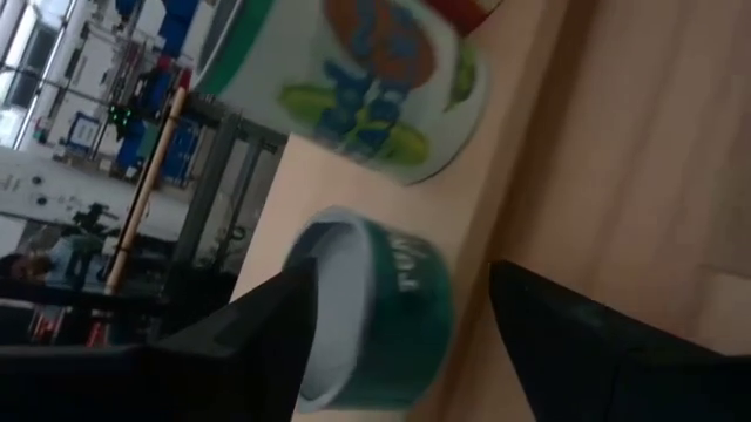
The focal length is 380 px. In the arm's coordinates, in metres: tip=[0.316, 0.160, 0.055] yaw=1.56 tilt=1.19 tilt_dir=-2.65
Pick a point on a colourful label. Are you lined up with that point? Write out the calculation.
Colourful label: at (351, 87)
Where the gripper would land if lowered vertically: (452, 295)
Error right in the image: about 0.012 m, ignoring height (the point only appears left of the landing spot because of the viewpoint)
Error up in the image: about 0.047 m
Image right, in the arm's axes = (cos(yaw), sin(yaw)) = (cos(1.56), sin(1.56)) = (0.011, 1.000)
Image up, in the arm's axes = (-sin(yaw), cos(yaw)) = (-1.000, 0.011)
Move = error right * image right + error up * image up = 0.012 * (0.011, 1.000) + 0.047 * (-1.000, 0.011) = (-0.047, 0.013) m
Goal = tip + move = (0.316, 0.160) + (-0.047, 0.013) = (0.269, 0.173) m
Distance to move = sqrt((-0.047)^2 + 0.013^2) = 0.049 m
Lined up (within 0.02 m)? 0.049 >= 0.02, so no
